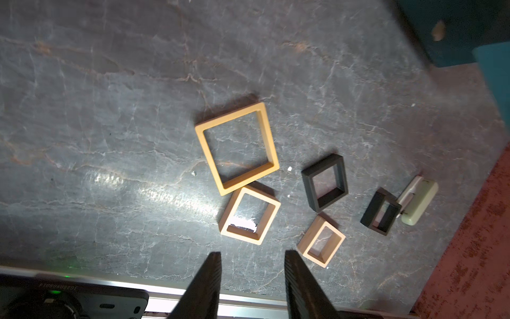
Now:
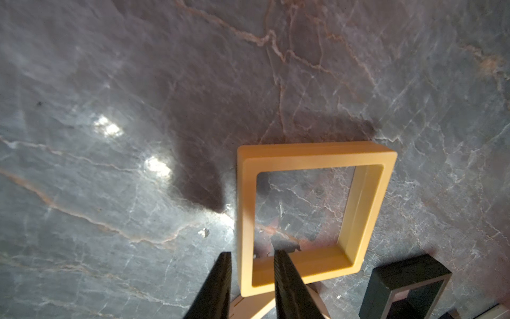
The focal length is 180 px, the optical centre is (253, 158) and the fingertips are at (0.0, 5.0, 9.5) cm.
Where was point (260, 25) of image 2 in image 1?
[184, 73]
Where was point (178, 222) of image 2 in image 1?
[180, 171]
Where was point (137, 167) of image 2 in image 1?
[153, 149]
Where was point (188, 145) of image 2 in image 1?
[172, 132]
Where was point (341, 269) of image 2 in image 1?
[268, 169]
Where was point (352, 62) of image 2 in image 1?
[230, 71]
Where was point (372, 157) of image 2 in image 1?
[252, 108]
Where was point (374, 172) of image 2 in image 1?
[260, 114]
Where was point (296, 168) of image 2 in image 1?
[218, 124]
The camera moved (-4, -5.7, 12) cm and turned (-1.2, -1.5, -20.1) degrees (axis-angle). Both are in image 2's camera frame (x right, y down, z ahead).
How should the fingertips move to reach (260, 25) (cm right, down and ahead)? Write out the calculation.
In image 1: (184, 73)
Lens distortion: small, but non-square pixels can throw off triangulation
Estimated depth ≈ 8.3 cm
Right of the camera ≈ 0.4 cm
Down from the camera ≈ -5.7 cm
Offset = (right, down, depth) - fingertips = (0.4, -5.7, 8.3) - (0.0, 5.0, 9.5) = (0.4, -10.7, -1.2) cm
Between the fingers? no
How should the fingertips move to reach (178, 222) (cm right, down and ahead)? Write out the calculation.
In image 1: (180, 171)
Lens distortion: small
With the camera's turn undone = (180, 171) rotated by (1.2, 1.5, 20.1) degrees = (186, 142)
Parallax in y = 142 - 222 = -80 px
Pixels from centre = 142 - 158 = -16 px
Depth = (focal length · move down - pixels from centre · move ahead) / parallax = (180 · (-5.7) - (-16) · 12) / (-80) = (-1026 - (-192)) / (-80) = -834 / (-80) = 10.4 cm
Right of the camera ≈ -4.3 cm
Down from the camera ≈ 3.5 cm
Offset = (right, down, depth) - fingertips = (-4.3, 3.5, 10.4) - (0.0, 5.0, 9.5) = (-4.3, -1.5, 0.9) cm
Between the fingers? no
